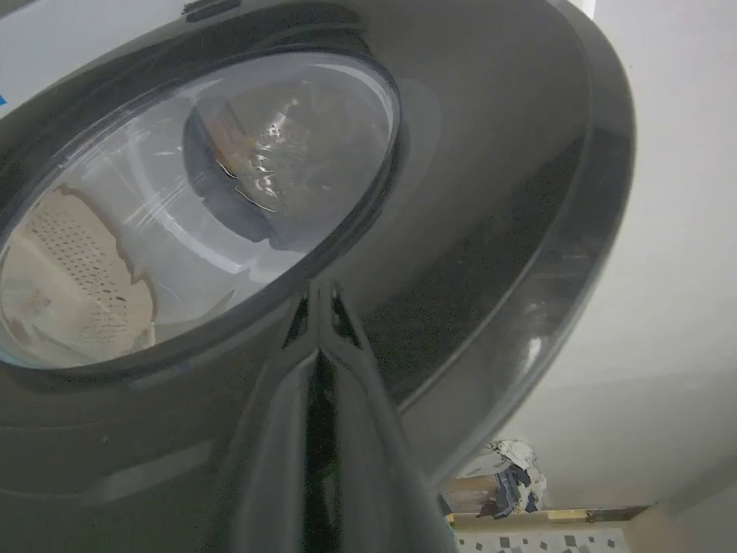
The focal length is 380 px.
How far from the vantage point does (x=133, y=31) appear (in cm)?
38.5

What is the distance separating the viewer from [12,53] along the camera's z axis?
0.40 metres

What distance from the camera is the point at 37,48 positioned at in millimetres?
396

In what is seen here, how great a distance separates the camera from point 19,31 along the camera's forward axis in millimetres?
389
